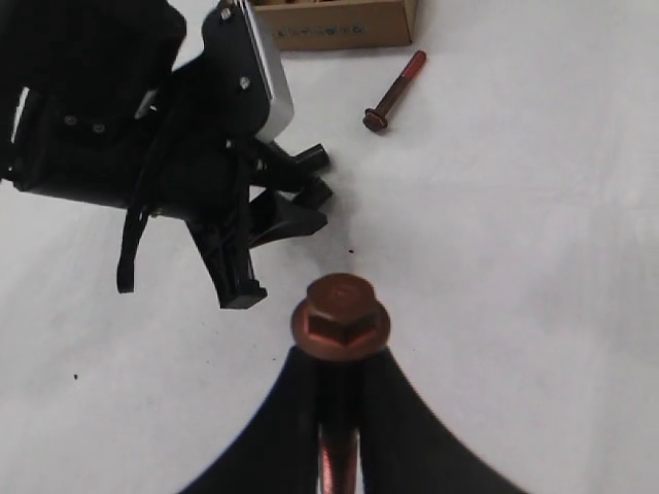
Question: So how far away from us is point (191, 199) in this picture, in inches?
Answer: around 10.0in

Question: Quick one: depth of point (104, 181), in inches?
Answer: around 9.1in

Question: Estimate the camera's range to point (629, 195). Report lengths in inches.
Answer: around 13.4in

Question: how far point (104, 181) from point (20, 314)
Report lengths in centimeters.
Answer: around 27.6cm

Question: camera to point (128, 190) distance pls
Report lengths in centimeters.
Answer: around 24.0cm

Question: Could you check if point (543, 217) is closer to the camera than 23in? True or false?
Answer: true

